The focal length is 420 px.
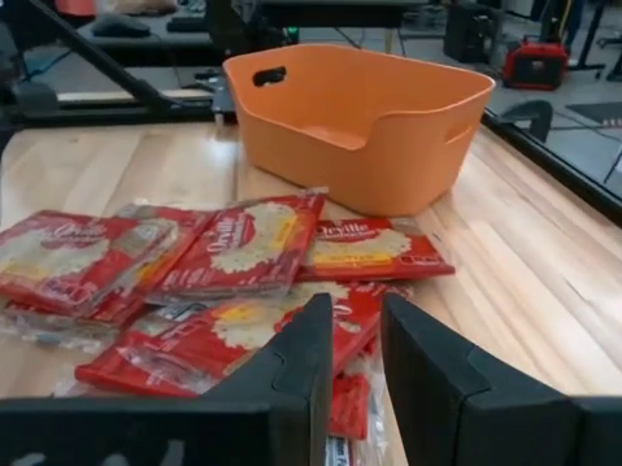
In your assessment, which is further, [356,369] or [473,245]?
[473,245]

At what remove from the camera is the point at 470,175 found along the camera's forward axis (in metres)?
0.517

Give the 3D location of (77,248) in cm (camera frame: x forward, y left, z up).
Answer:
(35.6, 19.6, -1.3)

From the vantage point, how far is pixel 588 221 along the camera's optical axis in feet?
1.414

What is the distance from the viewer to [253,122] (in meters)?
0.476

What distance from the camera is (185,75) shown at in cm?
86.0

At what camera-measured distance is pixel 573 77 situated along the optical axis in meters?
3.840

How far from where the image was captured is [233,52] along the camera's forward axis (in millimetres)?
645

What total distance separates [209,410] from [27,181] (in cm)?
56.6

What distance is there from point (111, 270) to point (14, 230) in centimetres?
12.1

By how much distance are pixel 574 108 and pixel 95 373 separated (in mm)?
3746

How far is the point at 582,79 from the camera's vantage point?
3.770 metres

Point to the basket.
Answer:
[361, 123]

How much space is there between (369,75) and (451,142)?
0.197m

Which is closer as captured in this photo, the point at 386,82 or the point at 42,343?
the point at 42,343

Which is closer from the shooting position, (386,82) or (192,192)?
(192,192)

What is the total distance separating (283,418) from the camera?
4.5 centimetres

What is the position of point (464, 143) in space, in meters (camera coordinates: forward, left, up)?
(0.429, -0.158, 0.092)
